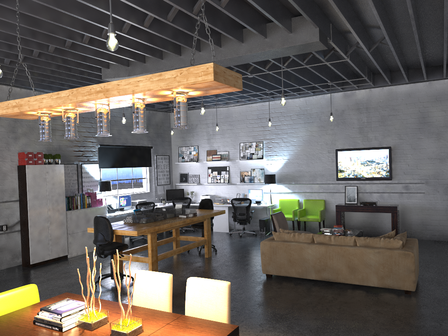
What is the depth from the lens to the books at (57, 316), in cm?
291.1
